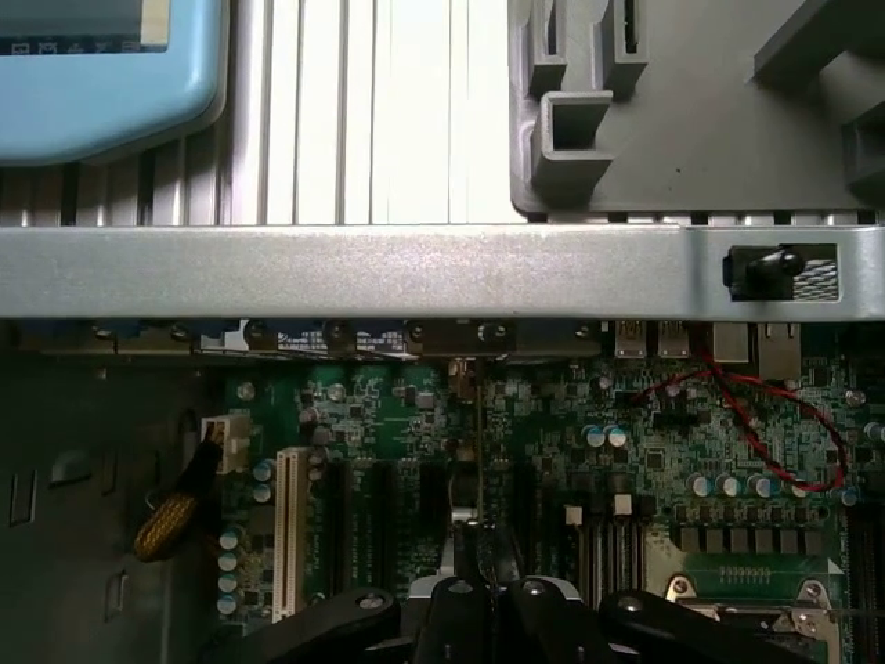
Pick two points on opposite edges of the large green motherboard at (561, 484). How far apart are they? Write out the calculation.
Physical span ≈ 26.4 cm
Endpoints: (245, 470), (859, 498)
Span in pixels = √((859 - 245)² + (498 - 470)²) = 615 px
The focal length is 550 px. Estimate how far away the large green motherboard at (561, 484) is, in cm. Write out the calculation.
Distance from the camera = focal length · physical span / span in pixels = 550 · 26.4 / 615 = 23.6 cm
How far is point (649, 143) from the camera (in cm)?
25.9
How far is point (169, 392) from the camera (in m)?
0.22
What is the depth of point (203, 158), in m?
0.27
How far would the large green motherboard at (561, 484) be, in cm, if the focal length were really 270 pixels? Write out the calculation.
Distance from the camera = focal length · physical span / span in pixels = 270 · 26.4 / 615 = 11.6 cm
